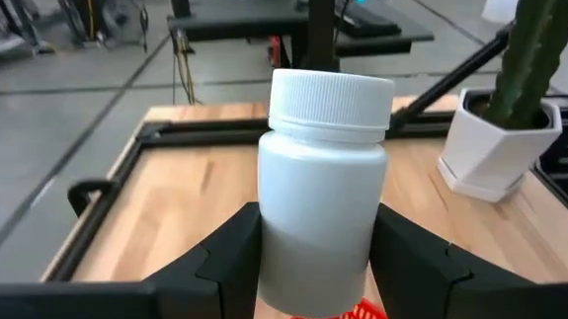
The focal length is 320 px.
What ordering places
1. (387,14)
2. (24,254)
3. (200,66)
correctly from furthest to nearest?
(200,66)
(24,254)
(387,14)

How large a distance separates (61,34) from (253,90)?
2900mm

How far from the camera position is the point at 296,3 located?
99.2 centimetres

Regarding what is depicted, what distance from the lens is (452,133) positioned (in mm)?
497

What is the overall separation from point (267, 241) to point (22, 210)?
2223mm

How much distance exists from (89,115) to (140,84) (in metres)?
0.586

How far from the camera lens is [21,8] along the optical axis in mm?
3604

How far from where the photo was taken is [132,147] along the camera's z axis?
639mm

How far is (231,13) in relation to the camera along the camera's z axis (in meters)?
0.936

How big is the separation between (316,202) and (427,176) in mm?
535

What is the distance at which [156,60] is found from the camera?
3.465 m

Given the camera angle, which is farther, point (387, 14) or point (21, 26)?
point (21, 26)

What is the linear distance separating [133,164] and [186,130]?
129 millimetres

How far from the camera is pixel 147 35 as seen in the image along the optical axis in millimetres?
4134

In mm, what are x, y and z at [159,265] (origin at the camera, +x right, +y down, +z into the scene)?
(-171, 145, 438)

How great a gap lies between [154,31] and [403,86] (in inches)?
130.42

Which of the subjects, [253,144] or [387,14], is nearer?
[253,144]

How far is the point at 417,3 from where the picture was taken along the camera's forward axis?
442.2 cm

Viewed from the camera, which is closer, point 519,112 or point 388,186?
point 519,112

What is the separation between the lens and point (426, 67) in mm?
2945

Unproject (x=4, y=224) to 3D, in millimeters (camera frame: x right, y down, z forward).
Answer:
(-1484, 347, 1684)

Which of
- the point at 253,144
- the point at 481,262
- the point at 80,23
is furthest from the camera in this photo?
the point at 80,23

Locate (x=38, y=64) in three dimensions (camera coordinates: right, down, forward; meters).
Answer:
(-2.727, -1.051, 3.521)
